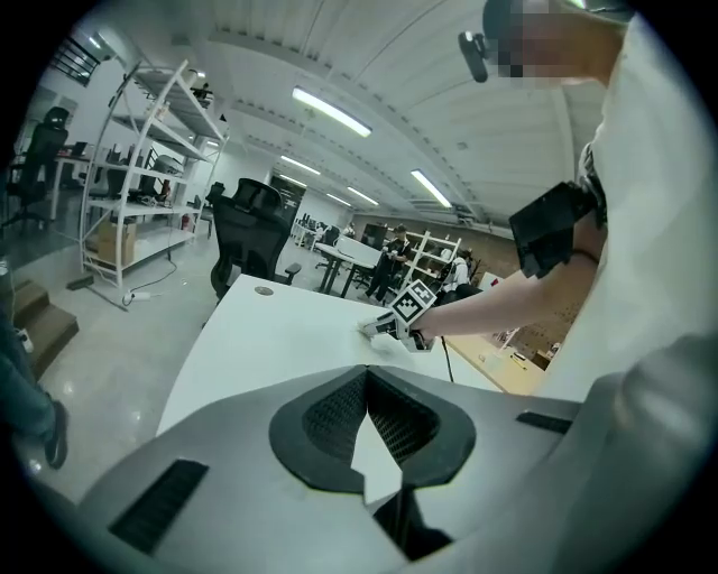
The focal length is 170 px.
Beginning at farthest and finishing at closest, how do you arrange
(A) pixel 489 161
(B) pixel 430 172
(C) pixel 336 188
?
(C) pixel 336 188, (B) pixel 430 172, (A) pixel 489 161

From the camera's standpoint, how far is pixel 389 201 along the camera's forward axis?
16.314ft

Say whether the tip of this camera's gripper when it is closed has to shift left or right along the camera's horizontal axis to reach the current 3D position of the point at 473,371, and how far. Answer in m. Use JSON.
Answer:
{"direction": "right", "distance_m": 0.392}

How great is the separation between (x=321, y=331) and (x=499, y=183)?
3.336 m

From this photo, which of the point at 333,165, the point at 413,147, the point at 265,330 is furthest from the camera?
the point at 333,165

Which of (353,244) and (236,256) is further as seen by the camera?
(353,244)

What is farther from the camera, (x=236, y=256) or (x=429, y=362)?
(x=236, y=256)

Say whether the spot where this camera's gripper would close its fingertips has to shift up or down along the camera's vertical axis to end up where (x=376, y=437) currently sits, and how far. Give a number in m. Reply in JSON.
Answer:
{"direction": "down", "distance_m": 0.170}

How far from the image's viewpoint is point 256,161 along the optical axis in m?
4.092

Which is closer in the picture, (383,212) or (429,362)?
(429,362)

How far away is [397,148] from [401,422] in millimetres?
3536

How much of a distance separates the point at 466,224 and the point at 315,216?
453.7cm

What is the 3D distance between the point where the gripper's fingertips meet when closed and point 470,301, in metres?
0.285

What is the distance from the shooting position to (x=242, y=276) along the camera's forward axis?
487mm

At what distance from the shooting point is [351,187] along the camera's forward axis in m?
4.826

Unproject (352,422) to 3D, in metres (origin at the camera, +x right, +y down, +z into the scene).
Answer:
(-0.006, 0.082, 0.085)

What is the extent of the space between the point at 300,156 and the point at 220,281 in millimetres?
4860

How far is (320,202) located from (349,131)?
3.031 meters

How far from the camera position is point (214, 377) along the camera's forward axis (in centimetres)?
17.5

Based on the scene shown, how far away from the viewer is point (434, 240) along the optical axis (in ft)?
12.788

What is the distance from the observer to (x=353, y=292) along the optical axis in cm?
339.9

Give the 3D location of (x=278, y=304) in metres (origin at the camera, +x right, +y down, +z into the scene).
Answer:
(-0.231, 0.054, 0.441)

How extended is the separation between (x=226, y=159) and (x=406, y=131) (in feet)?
17.564

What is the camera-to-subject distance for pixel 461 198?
2858 millimetres

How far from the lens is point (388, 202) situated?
5.031 m

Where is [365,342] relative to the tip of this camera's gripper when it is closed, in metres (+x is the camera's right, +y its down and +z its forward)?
(-0.001, 0.104, 0.338)

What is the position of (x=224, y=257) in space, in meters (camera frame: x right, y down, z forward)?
(-0.862, -0.173, 0.891)
